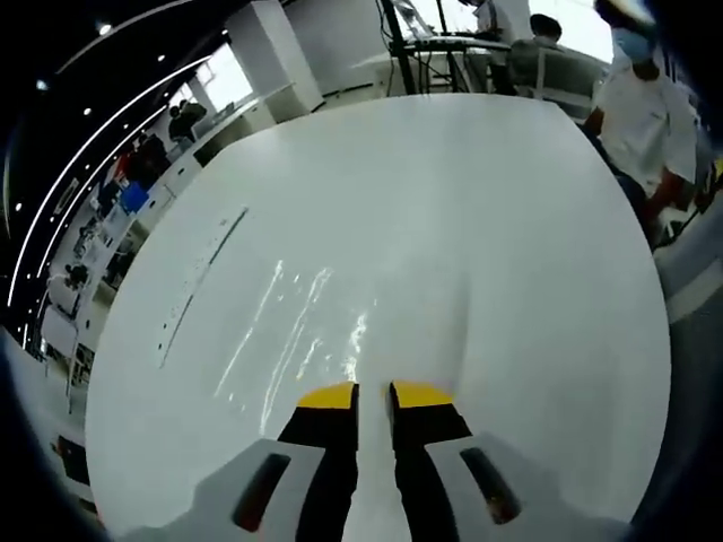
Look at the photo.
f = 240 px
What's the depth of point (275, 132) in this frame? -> Roughly 61.5 cm.
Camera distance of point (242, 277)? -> I'd say 26.4 cm.
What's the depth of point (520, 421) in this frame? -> Somewhere near 11.0 cm.
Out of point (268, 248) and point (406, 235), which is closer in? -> Going with point (406, 235).
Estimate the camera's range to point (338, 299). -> The camera is 20.6 cm from point (338, 299).
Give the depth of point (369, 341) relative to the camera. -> Maybe 17.7 cm.
